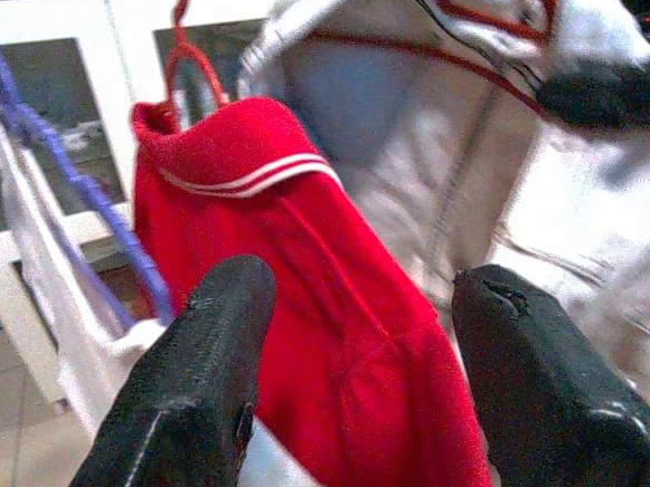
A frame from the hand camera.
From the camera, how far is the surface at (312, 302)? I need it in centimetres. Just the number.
17.1

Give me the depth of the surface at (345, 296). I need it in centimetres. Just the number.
16.0

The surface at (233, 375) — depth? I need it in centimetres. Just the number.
6.8

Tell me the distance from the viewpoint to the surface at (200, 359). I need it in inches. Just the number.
2.5

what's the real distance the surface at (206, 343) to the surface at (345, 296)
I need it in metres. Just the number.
0.097

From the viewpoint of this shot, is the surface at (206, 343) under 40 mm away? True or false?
False.

